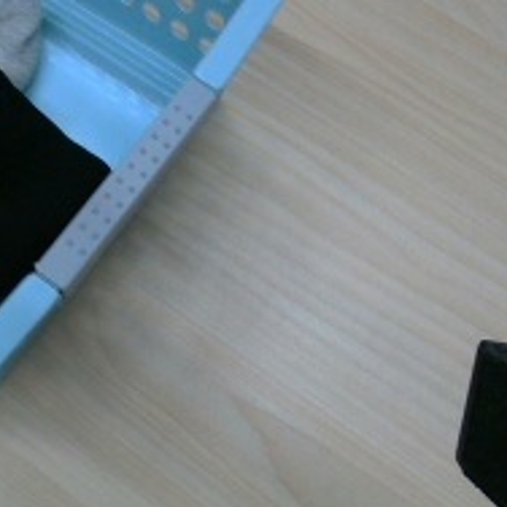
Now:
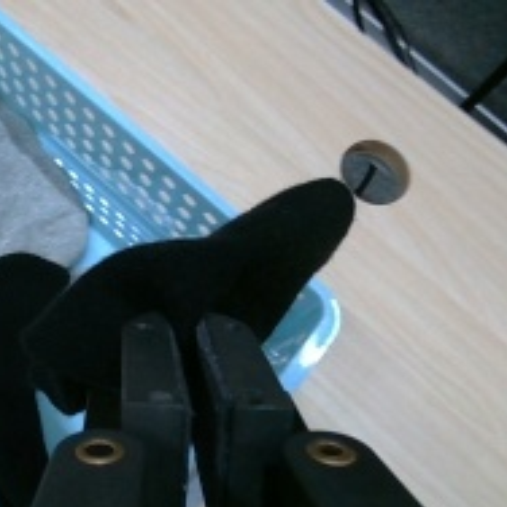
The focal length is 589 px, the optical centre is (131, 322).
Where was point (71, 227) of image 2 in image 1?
out of view
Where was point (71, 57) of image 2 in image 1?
out of view
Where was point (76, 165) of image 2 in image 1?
out of view
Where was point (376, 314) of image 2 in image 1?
[358, 52]
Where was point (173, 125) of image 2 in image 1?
out of view
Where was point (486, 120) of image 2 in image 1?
out of view
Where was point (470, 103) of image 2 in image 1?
out of view
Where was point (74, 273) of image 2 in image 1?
out of view
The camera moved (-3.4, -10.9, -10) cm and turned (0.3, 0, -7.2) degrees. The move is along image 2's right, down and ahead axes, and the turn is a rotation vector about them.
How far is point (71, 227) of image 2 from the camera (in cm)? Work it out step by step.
Match in image 1: out of view, so can't triangulate
Estimated depth ≈ 37.4 cm
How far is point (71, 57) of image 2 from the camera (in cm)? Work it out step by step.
Match in image 1: out of view, so can't triangulate
Estimated depth ≈ 41.5 cm
